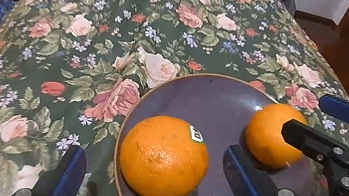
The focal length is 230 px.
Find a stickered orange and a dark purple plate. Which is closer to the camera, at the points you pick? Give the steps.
Stickered orange: pixel (163, 159), depth: about 14.5 cm
Dark purple plate: pixel (207, 95), depth: about 23.9 cm
Comparison: 14.5 < 23.9
Answer: stickered orange
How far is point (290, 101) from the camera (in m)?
0.267
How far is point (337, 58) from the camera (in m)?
1.449
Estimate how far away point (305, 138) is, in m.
0.125
